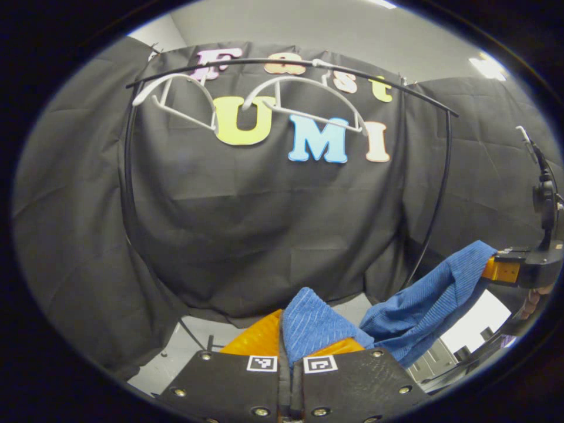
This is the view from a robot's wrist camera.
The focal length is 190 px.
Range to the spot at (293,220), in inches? Maybe 40.2 inches.
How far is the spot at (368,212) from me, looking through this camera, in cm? The depth is 111.2 centimeters.
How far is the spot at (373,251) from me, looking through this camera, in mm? Around 1232 millimeters.
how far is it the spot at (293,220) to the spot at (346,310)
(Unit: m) approx 0.936 meters
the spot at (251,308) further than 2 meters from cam no
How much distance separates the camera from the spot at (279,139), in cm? Depth: 91.3 centimeters.
